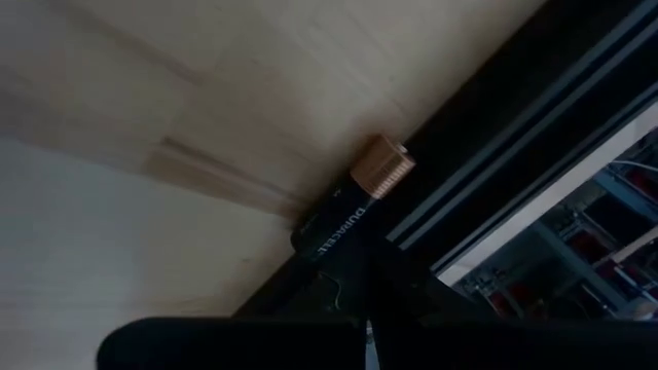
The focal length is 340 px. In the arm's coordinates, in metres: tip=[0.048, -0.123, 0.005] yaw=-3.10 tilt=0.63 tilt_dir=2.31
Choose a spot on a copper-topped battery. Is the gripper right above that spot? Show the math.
Copper-topped battery: pixel (354, 210)
Spot straight below the gripper: (337, 203)
Gap right in the image: about 0.000 m
Gap up in the image: about 0.008 m, ignoring height (the point only appears below the landing spot because of the viewpoint)
Image right, in the arm's axes = (cos(yaw), sin(yaw)) = (cos(-3.10), sin(-3.10)) = (-0.999, -0.042)
Image up, in the arm's axes = (-sin(yaw), cos(yaw)) = (0.042, -0.999)
Move = gap right * image right + gap up * image up = 0.000 * (-0.999, -0.042) + 0.008 * (0.042, -0.999) = (0.000, -0.008) m
Target = tip + move = (0.048, -0.123) + (0.000, -0.008) = (0.048, -0.131) m
Distance to move = sqrt(0.000^2 + (-0.008)^2) = 0.008 m
Lined up (within 0.02 m)? 0.008 < 0.02, so yes
